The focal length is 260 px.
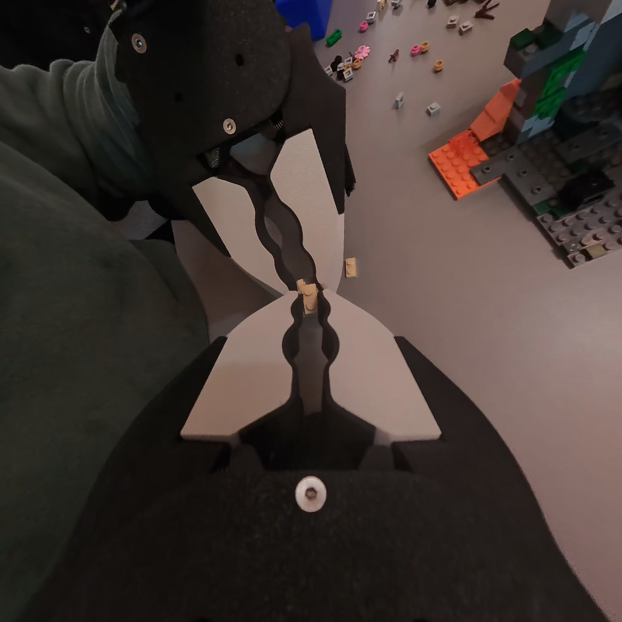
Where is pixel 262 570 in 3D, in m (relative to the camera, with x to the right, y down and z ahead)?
(-0.008, 0.040, 0.041)

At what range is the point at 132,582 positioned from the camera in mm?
40

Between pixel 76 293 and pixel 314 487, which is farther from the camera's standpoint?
pixel 76 293

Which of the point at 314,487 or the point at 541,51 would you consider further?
the point at 541,51

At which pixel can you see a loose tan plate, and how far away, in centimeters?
(350, 267), 21.8 centimeters

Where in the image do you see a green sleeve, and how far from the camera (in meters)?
(83, 253), 0.202 meters

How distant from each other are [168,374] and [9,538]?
0.11 meters

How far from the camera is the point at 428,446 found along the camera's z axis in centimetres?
6.1

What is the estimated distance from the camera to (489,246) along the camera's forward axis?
18.6 cm

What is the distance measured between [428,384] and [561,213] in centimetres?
17.9

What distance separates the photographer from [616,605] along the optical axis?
129 millimetres

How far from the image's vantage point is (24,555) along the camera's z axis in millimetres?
125

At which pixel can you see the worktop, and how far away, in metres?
(420, 320), 0.192 metres

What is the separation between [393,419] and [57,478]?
0.19m

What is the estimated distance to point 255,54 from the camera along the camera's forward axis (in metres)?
0.10

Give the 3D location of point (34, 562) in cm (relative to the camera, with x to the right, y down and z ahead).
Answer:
(-13.5, 12.3, 12.7)

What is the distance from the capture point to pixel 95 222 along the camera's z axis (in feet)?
0.75

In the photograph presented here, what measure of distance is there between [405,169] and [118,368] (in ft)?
0.90

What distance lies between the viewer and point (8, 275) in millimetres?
166

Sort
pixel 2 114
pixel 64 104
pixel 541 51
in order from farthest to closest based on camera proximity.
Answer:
1. pixel 64 104
2. pixel 2 114
3. pixel 541 51
